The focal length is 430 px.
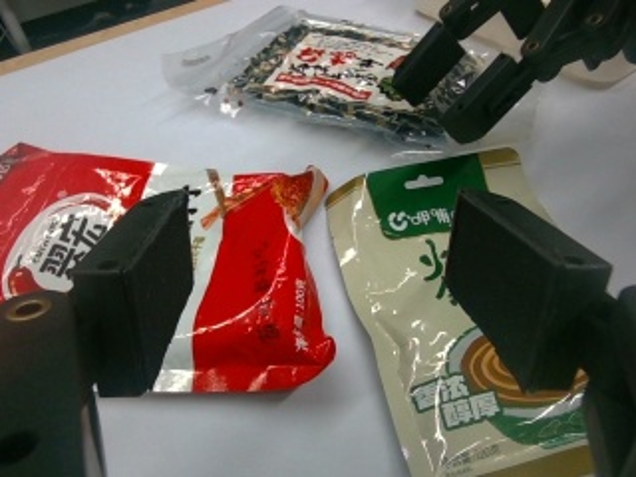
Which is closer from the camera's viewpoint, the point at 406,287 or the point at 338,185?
the point at 406,287

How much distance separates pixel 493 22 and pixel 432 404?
1.181 ft

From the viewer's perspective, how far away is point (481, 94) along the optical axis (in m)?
0.20

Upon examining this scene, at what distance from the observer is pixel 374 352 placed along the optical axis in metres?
0.21

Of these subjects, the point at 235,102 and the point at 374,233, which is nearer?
the point at 374,233

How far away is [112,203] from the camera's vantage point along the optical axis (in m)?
0.26

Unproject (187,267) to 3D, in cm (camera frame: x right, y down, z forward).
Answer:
(-3.4, 0.7, 11.0)

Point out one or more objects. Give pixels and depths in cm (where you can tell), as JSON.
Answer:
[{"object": "clear packet", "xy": [320, 68]}, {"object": "red packet", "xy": [22, 247], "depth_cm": 23.1}, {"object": "green packet", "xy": [430, 299], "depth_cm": 22.0}]

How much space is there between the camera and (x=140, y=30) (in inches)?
17.02

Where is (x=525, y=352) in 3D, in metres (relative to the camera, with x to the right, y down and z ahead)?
(0.040, 0.022, 0.085)

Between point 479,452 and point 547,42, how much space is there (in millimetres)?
168

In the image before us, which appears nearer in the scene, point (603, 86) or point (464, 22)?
point (464, 22)

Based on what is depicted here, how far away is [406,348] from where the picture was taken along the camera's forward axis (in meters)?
0.20

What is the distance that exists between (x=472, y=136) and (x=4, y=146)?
0.32 meters

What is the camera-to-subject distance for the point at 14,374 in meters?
0.06

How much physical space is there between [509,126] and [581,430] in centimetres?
22.0

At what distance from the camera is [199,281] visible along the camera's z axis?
215mm

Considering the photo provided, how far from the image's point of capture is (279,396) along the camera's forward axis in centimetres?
19.2
